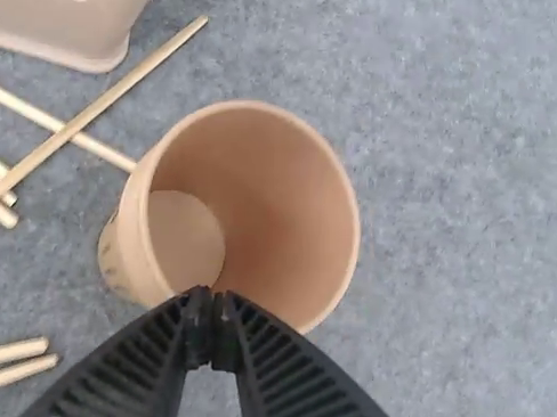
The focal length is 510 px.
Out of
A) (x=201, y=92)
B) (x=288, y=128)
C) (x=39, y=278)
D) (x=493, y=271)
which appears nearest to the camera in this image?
(x=288, y=128)

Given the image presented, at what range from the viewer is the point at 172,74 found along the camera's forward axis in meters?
0.273

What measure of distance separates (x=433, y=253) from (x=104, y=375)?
0.939 feet

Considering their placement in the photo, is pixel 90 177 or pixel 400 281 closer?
pixel 90 177

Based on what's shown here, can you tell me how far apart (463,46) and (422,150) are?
104 millimetres

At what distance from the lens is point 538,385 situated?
37.5 centimetres

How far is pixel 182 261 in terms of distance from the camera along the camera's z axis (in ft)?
0.807

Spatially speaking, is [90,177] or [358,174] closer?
[90,177]

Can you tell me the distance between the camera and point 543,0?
473mm

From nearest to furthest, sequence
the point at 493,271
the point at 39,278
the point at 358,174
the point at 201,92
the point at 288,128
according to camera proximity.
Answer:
the point at 288,128 → the point at 39,278 → the point at 201,92 → the point at 358,174 → the point at 493,271

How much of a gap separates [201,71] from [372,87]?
0.123 m

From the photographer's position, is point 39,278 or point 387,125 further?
point 387,125

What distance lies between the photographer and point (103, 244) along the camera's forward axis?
22.3 centimetres

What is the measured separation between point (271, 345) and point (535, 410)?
0.337m

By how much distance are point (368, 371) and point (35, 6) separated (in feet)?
0.825

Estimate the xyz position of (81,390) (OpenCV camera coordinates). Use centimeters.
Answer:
(-3.5, 3.2, 8.9)

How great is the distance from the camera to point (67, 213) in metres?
0.233

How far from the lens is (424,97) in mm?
370

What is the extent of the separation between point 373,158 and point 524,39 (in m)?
0.214

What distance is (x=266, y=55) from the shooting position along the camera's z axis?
0.307 meters

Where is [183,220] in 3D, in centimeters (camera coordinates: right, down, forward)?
(-4.6, 0.6, 24.9)

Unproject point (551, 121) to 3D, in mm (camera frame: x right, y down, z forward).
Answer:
(229, -73, 445)

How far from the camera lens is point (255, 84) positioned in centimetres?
29.9
